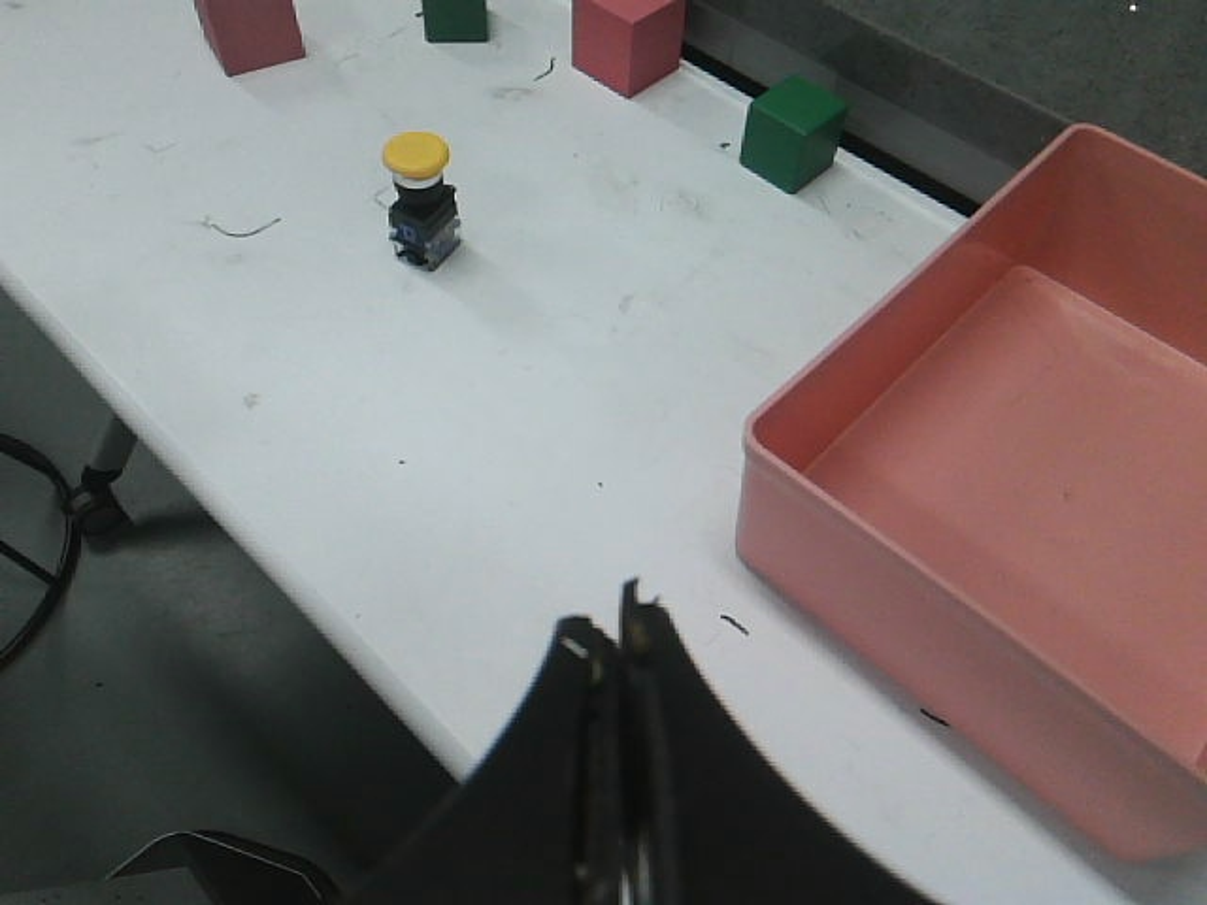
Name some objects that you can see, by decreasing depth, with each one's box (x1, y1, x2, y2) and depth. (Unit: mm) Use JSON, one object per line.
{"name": "green cube", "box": [739, 75, 849, 192], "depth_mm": 602}
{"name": "pink plastic bin", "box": [737, 126, 1207, 860], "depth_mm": 495}

